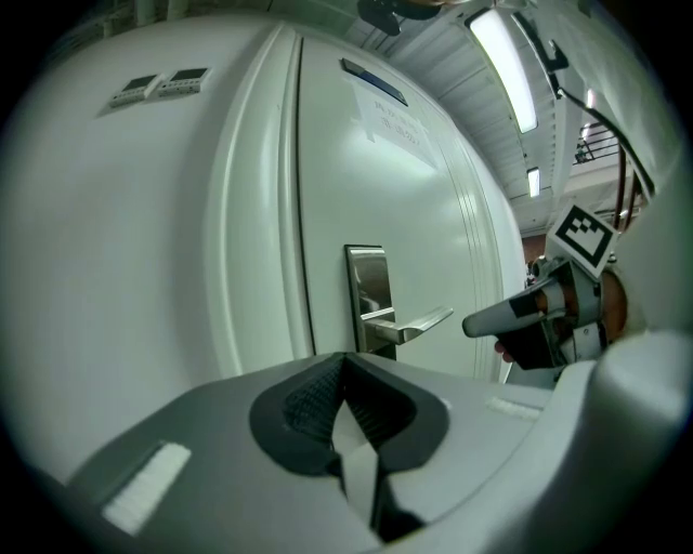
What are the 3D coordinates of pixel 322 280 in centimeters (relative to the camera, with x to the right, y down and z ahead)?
(-3.0, 0.6, 20.4)

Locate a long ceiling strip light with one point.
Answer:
[509,61]

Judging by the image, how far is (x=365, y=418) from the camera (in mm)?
81

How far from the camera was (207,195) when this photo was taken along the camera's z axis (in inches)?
4.96

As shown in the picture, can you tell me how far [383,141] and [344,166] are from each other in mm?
167

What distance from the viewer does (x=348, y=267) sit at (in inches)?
8.73

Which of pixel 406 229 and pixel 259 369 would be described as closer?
pixel 259 369

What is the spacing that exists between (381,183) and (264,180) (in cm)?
20.8

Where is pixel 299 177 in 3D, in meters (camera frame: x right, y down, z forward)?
(-0.064, -0.135, 0.200)

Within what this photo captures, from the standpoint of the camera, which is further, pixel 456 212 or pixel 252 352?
pixel 456 212

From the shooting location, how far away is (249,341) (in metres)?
0.143

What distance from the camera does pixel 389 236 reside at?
0.274 metres

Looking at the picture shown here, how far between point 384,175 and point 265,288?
0.295m

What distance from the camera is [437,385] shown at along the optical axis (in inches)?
2.33

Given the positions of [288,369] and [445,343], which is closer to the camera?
[288,369]

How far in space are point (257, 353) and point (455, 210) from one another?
61.3cm

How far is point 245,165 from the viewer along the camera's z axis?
0.498 feet

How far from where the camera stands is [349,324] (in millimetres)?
216
